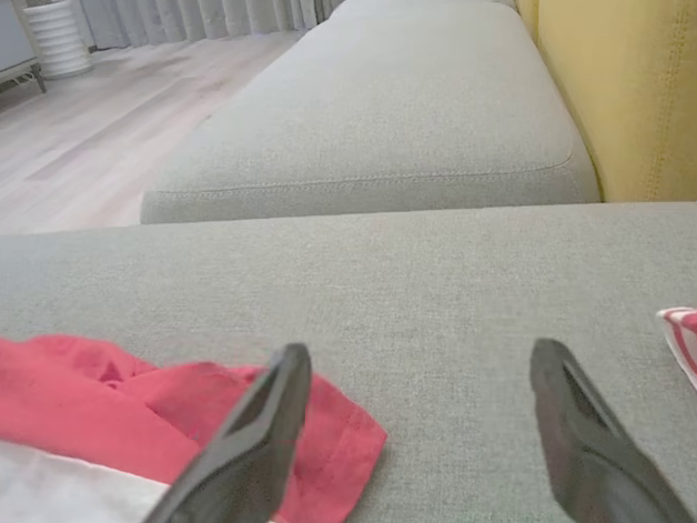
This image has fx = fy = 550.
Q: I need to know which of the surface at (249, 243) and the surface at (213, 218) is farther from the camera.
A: surface at (213, 218)
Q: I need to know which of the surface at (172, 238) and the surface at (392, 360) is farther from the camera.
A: surface at (172, 238)
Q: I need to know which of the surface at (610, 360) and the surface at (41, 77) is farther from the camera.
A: surface at (41, 77)
